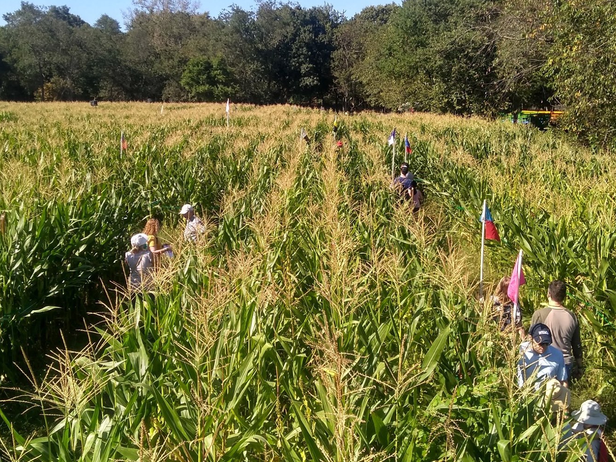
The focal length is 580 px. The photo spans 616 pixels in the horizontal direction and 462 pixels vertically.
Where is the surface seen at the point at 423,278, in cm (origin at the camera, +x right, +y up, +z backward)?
(99, -40, -499)

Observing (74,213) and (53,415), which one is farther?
(74,213)

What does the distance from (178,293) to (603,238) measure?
14.3ft

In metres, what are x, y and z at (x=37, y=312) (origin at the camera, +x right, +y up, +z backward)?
(-2.58, -0.78, -5.57)

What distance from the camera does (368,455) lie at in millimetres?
2694

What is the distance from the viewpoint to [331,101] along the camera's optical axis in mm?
55522

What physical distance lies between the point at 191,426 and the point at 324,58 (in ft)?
178

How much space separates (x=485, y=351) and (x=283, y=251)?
2.76m

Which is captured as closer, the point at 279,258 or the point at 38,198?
the point at 279,258

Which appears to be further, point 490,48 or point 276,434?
point 490,48

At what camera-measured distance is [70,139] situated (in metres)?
14.7

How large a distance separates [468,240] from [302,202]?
2894mm

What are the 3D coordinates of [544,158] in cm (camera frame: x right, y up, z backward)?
(492, 151, -1207)

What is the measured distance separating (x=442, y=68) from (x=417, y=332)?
105 feet

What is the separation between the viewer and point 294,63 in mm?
52547

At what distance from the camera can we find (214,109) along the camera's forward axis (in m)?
34.1

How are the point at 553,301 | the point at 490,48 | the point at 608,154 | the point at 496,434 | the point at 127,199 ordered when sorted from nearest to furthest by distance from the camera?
the point at 496,434 → the point at 553,301 → the point at 127,199 → the point at 608,154 → the point at 490,48

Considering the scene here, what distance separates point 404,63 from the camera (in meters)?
38.0

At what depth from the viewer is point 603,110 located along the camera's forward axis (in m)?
12.8

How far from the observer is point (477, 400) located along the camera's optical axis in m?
3.34

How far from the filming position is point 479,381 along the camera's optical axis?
339cm

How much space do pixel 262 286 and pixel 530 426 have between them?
2289mm

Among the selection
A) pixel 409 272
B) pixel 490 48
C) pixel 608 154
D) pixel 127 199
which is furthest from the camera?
pixel 490 48
